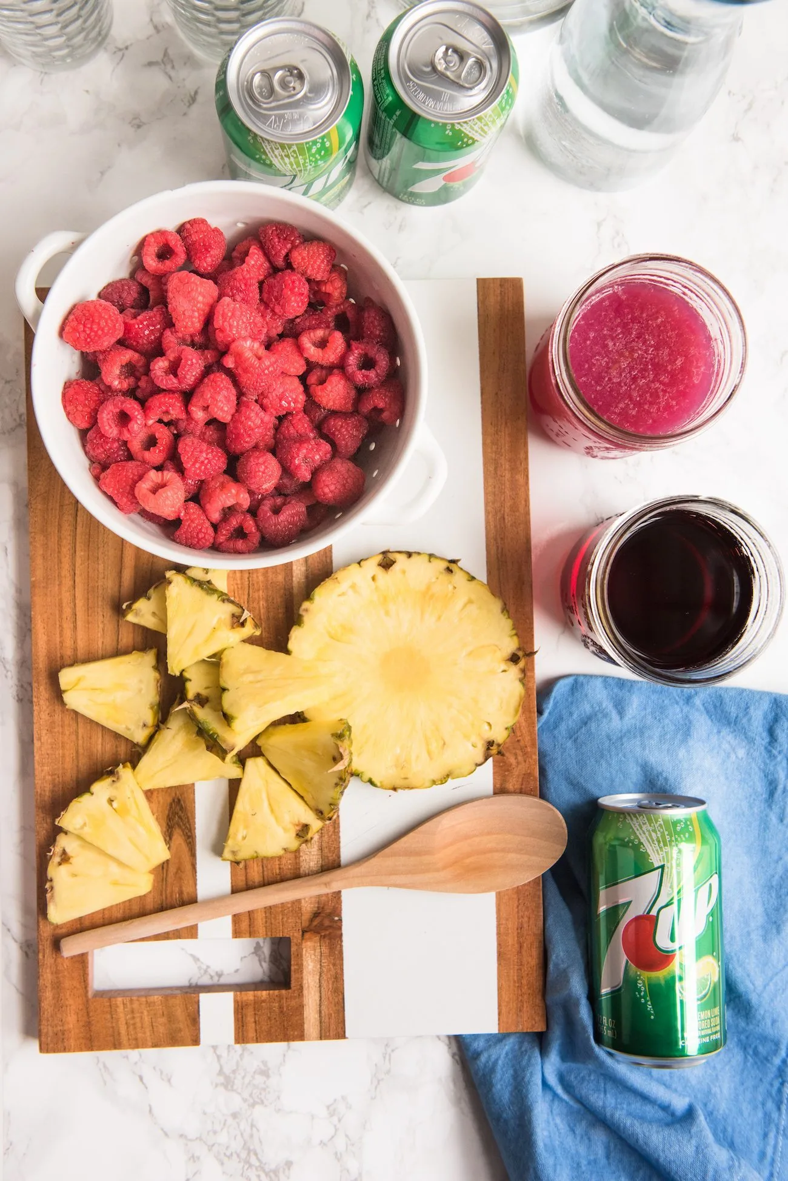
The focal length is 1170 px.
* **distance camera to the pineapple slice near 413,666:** 54.0 centimetres
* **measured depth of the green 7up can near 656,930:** 52.7 centimetres
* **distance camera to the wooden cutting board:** 54.8 centimetres
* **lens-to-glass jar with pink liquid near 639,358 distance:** 51.5 centimetres
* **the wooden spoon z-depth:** 54.2 centimetres
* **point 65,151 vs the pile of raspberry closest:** The pile of raspberry
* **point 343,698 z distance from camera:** 53.6 centimetres
